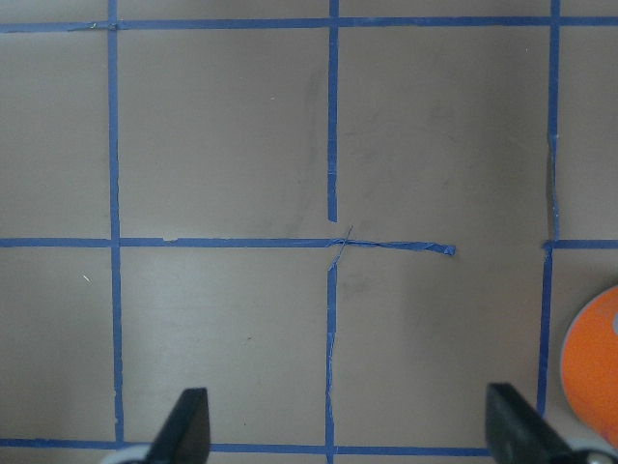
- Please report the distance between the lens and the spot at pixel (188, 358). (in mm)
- It's roughly 515 mm from the lens.
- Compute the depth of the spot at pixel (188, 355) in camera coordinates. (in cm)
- 51.5 cm or so.
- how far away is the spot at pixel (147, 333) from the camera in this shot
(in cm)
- About 51.4 cm from the camera.
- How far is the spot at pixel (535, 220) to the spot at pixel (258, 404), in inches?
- About 14.7 in apart.
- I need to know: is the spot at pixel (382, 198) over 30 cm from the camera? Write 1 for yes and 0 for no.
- 1
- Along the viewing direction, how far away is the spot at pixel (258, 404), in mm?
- That's 517 mm.
